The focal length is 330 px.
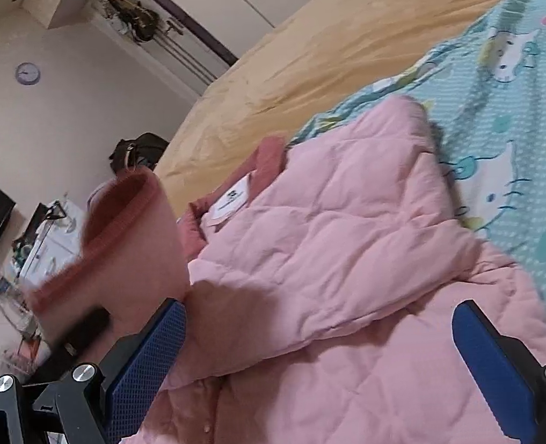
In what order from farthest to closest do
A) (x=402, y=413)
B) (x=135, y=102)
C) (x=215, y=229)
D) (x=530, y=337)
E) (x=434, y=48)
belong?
(x=135, y=102) → (x=215, y=229) → (x=434, y=48) → (x=402, y=413) → (x=530, y=337)

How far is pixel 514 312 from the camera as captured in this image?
128mm

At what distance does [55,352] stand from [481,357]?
22.2 cm

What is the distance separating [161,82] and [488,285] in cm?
367.0

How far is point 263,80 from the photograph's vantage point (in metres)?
0.90

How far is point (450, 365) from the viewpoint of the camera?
137mm

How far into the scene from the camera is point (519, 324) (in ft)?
0.40

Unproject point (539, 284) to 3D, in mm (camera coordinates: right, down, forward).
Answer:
(152, 38, 142)

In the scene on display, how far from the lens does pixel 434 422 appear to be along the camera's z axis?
125mm

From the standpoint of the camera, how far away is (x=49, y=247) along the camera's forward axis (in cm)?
147.4

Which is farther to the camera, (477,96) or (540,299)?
(477,96)

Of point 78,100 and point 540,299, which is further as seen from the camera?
point 78,100

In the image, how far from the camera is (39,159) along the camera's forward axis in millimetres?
1893

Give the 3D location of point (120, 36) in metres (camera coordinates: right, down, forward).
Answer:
(-1.676, -1.897, 2.799)

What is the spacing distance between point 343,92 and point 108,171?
234.2 cm

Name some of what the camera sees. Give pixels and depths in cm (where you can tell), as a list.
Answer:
- lifted sleeve cuff (118, 246)
- jacket (322, 343): 21.6 cm

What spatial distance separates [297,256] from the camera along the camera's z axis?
0.26m

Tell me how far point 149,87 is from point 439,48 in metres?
3.31
